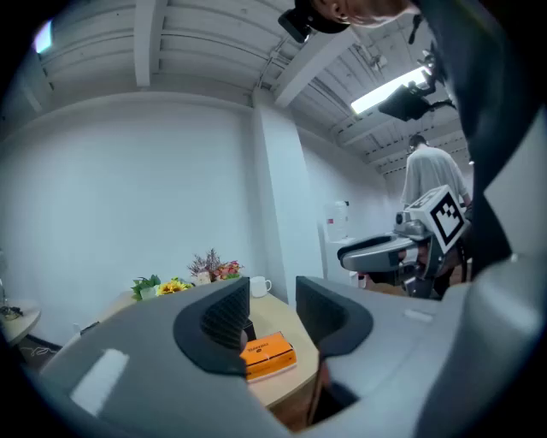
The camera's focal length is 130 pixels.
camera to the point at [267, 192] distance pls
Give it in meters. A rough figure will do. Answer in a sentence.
The point at [267, 192] is at a depth of 1.2 meters.
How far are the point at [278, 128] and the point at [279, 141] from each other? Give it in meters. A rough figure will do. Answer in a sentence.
From the point at [278, 128] to the point at [279, 141] it is 0.2 meters.
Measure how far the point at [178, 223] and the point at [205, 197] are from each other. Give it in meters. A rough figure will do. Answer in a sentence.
The real-world distance between the point at [178, 223] and the point at [205, 197] is approximately 0.3 meters.
